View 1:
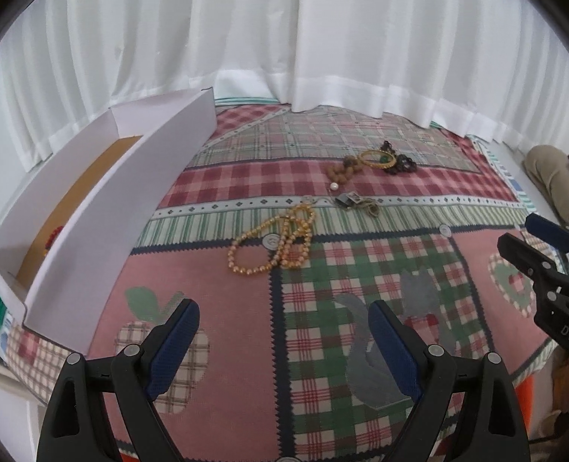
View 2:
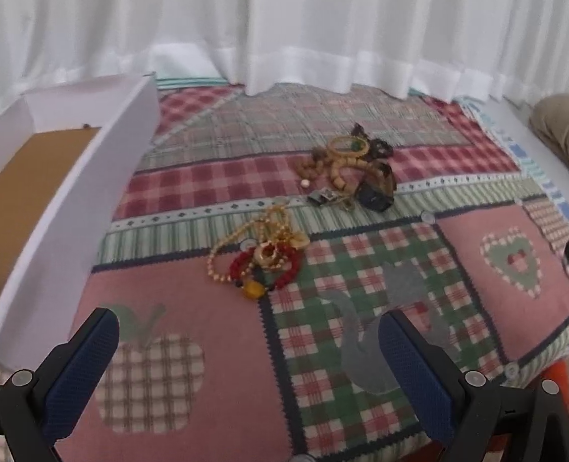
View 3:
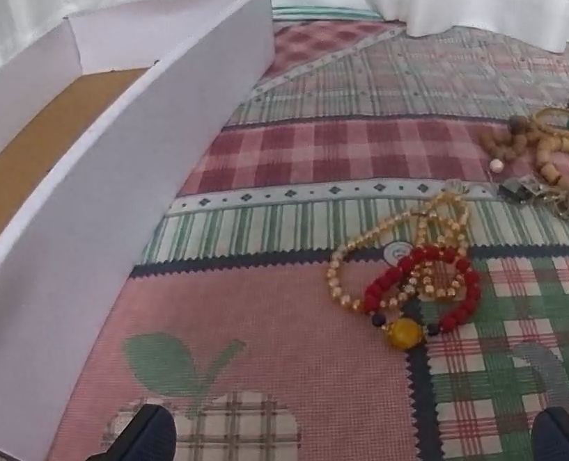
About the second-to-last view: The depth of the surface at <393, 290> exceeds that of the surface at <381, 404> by 3.4 inches.
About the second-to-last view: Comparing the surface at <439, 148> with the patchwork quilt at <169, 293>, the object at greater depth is the surface at <439, 148>.
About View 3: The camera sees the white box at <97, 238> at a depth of 9.8 inches.
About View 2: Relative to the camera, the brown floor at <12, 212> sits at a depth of 13.0 inches.
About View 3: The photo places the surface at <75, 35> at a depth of 20.3 inches.
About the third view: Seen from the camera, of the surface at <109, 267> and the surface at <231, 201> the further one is the surface at <231, 201>.
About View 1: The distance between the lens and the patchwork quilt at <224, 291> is 8.6 inches.
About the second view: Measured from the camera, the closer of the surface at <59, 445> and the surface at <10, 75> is the surface at <59, 445>.
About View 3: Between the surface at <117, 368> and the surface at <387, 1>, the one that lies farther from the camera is the surface at <387, 1>.
